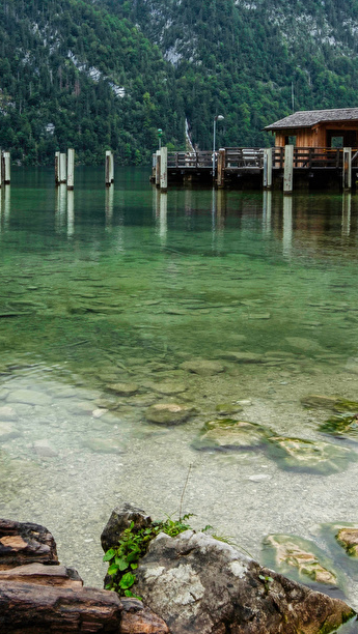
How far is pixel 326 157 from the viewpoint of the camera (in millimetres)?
53422

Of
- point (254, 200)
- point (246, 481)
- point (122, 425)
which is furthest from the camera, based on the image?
point (254, 200)

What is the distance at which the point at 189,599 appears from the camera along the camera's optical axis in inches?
140

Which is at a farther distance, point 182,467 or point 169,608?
point 182,467

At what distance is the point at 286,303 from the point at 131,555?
9.13m

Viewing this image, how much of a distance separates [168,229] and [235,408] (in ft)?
68.4

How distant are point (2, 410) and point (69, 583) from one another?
365cm

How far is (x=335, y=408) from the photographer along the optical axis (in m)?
7.18

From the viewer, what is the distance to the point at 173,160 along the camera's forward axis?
60451mm

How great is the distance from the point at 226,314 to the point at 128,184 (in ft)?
220

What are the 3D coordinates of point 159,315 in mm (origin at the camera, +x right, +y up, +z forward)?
(-327, 34, 11489)

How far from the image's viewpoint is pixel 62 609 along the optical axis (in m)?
3.32

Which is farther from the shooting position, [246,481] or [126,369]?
[126,369]

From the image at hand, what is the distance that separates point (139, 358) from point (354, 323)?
151 inches

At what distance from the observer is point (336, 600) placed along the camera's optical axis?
12.5ft

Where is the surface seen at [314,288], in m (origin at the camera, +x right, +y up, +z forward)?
(2.72, 0.58, 14.10)

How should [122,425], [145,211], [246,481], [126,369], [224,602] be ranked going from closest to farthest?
[224,602] < [246,481] < [122,425] < [126,369] < [145,211]

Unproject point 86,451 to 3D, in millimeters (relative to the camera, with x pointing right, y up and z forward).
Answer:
(-785, -1133, 5964)

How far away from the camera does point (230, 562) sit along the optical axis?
3.68 meters

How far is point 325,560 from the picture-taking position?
434 cm

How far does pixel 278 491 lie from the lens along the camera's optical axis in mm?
5265

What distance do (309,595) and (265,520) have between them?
1.12m

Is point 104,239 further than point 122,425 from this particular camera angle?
Yes
